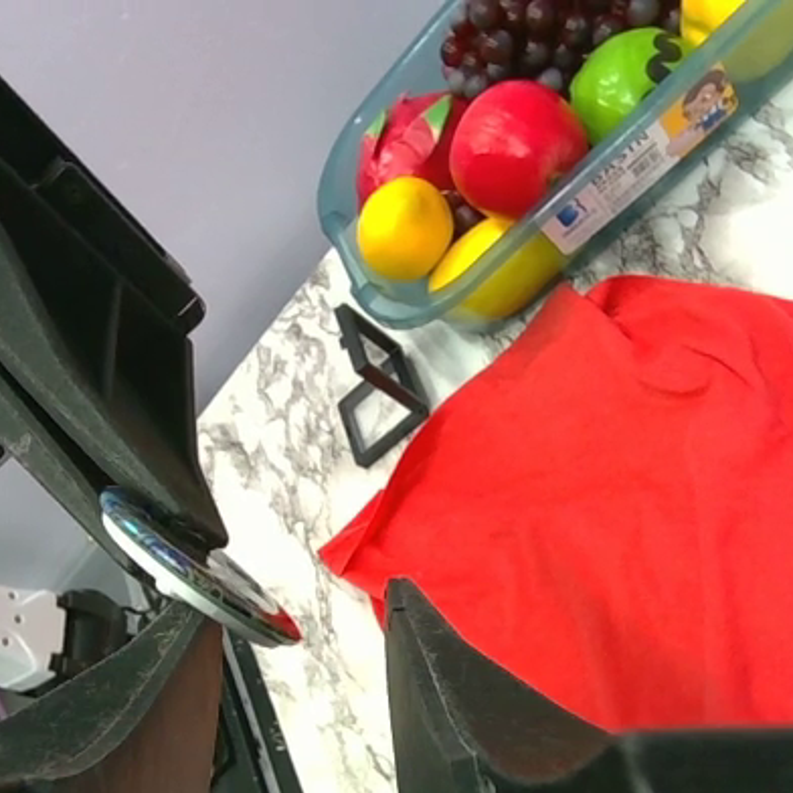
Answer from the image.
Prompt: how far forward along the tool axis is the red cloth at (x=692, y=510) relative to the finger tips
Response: 17.0 centimeters

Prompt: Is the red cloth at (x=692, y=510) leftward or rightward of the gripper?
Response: right

